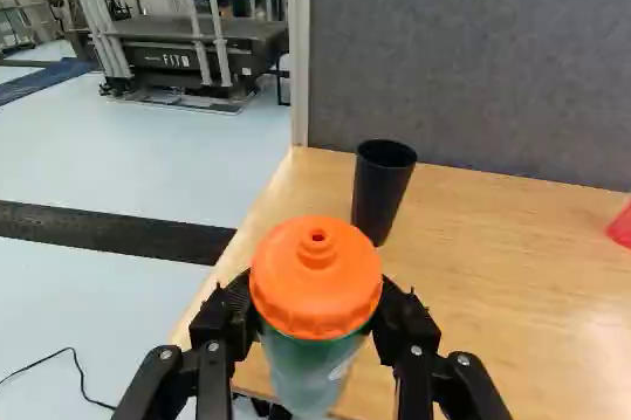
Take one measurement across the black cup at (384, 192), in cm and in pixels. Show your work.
Real size ≈ 7.4 cm
Edge pixels: (355, 182), (401, 199)
Size in the image = √((401 - 355)² + (199 - 182)²) = 49 px
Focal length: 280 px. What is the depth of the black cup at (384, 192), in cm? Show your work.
Distance from the camera = focal length × real size / size in the image = 280 × 7.4 / 49 = 42.3 cm
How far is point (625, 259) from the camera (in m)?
0.493
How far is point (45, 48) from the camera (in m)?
4.727
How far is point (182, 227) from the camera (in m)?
1.539
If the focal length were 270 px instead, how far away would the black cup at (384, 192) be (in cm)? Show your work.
Distance from the camera = focal length × real size / size in the image = 270 × 7.4 / 49 = 40.8 cm
